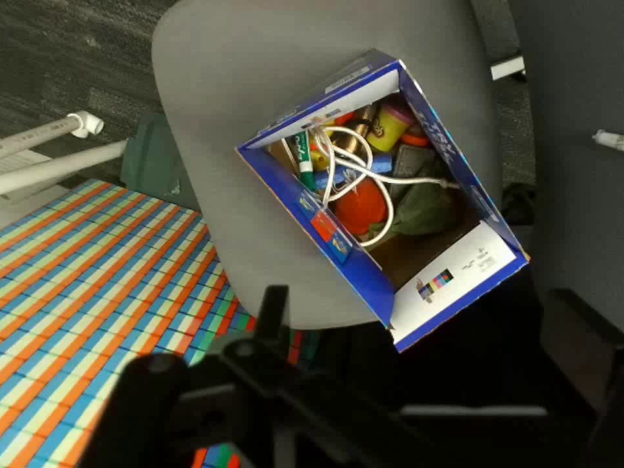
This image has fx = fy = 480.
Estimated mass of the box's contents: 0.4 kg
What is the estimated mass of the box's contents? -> 0.4 kg
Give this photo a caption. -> An open blue box of assorted small items and a white cord sits on a gray chair.
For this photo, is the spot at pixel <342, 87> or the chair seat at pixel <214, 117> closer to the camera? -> Of the two, the spot at pixel <342, 87> and the chair seat at pixel <214, 117>, the one nearest the camera is the spot at pixel <342, 87>.
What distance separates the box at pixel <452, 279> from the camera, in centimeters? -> From the look of it, the box at pixel <452, 279> is 50.8 cm from the camera.
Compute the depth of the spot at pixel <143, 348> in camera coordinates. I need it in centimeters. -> From the viewpoint of this photo, the spot at pixel <143, 348> is 66.4 cm away.
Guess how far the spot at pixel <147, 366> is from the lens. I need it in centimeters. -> Measured from the camera, the spot at pixel <147, 366> is 10.7 cm away.
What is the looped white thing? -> A white cord
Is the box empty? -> No, it holds several items.
